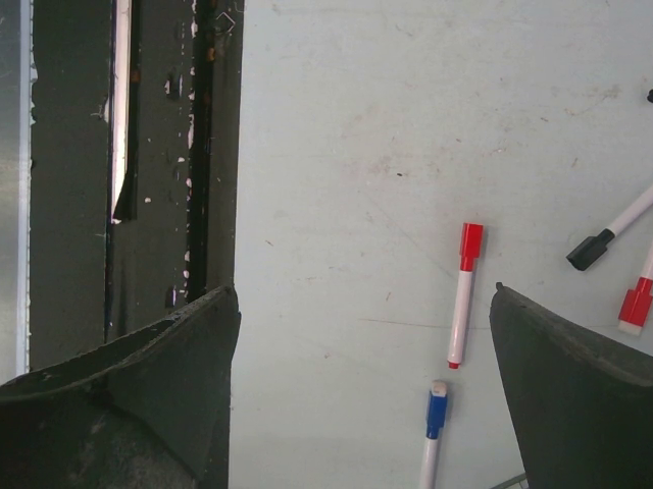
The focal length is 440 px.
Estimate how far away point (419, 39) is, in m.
0.31
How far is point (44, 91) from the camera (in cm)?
31.8
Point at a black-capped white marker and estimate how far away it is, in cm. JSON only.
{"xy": [591, 249], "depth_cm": 30.6}
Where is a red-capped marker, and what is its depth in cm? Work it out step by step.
Location: (473, 229)
Opposite edges: (455, 367), (473, 224)
Span in pixels = sqrt((473 - 455)^2 + (367 - 224)^2) = 144 px
Actual span ≈ 10.3 cm
Depth = focal length * actual span / span in pixels = 440 * 10.3 / 144 = 31.5 cm
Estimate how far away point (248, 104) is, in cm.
32.0
